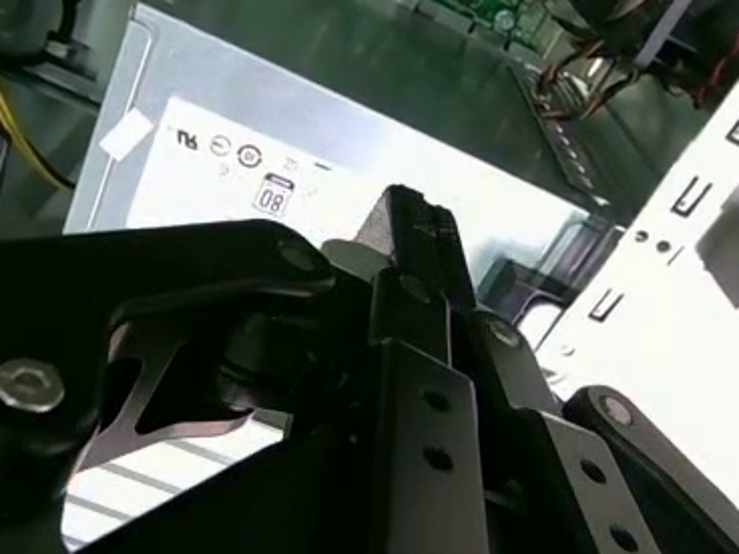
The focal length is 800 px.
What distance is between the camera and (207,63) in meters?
0.203

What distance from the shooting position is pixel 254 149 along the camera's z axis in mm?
215

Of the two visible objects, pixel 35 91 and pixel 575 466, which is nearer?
pixel 575 466

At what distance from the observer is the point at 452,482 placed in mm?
80

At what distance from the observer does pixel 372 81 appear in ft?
0.760

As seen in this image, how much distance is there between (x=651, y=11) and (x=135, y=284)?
198mm

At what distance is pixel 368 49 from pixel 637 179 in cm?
9.5

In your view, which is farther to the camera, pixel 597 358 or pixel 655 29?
pixel 597 358

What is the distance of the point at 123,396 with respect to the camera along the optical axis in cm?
9.6

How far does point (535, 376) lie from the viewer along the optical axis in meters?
0.119

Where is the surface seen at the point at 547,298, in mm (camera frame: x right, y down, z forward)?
(50, 6, 226)

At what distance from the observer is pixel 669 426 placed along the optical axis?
0.471 m

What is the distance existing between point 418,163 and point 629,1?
89mm

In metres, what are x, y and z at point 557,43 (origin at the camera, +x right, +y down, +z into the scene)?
(0.073, -0.092, 0.314)

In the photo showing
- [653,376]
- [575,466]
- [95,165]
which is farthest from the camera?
[653,376]

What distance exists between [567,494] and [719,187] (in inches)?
5.59

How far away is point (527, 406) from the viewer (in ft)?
0.357

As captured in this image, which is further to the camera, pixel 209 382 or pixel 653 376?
pixel 653 376

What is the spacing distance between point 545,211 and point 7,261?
164mm

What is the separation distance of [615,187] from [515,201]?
0.047 metres

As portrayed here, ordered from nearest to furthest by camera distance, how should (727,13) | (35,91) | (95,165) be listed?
(727,13)
(95,165)
(35,91)

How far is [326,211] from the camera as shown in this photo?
0.737ft

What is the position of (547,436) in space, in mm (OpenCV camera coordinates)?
(22, 19, 97)
